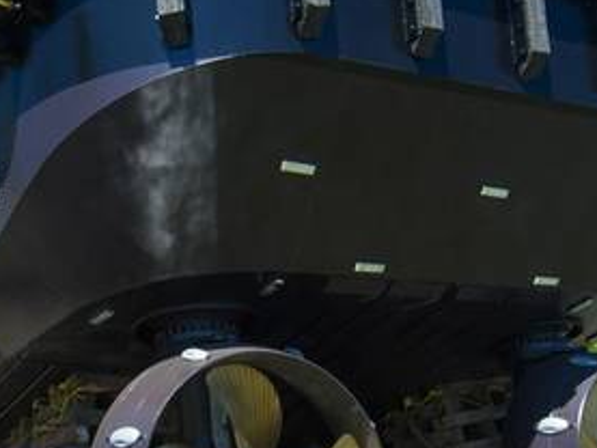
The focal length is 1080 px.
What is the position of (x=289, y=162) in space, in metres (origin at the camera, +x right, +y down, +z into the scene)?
(-0.05, -0.33, 5.79)

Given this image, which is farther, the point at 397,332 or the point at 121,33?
the point at 397,332

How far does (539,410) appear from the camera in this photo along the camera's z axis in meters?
7.24

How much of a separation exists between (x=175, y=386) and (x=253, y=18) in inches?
76.1

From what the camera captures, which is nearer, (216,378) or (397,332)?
(216,378)

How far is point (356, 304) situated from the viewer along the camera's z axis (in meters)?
6.73

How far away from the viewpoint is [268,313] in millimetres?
6612

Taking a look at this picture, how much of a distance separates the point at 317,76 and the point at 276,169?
1.79 ft

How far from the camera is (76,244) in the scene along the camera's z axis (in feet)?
20.1

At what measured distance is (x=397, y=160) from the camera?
607 cm

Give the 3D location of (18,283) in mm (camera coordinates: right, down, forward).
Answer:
(-1745, 371, 6710)

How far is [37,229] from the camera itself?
20.7ft

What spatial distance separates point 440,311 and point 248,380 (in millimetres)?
1651

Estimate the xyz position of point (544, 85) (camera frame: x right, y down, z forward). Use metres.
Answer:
(1.42, -0.80, 6.29)

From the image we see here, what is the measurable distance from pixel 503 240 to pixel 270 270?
1.61 meters

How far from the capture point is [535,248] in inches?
274

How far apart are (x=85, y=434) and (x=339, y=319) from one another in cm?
189

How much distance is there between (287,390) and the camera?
277 inches

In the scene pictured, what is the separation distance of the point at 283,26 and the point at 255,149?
0.65m

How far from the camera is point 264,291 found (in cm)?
623
